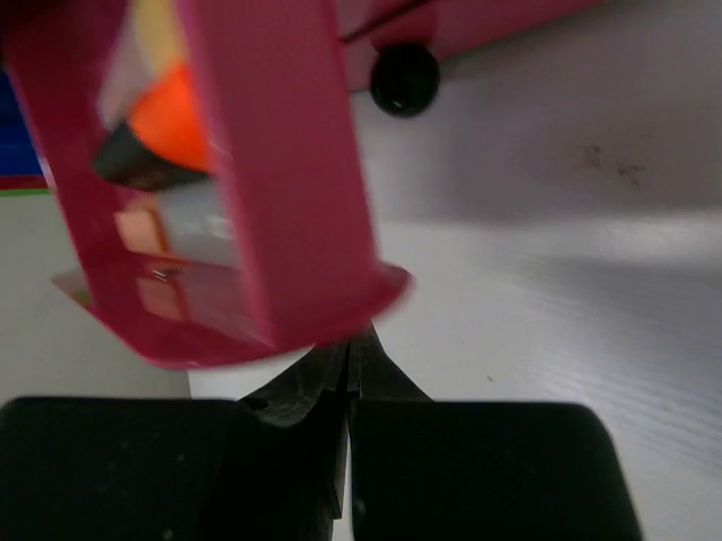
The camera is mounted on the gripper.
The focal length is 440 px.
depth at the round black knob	0.179 metres.
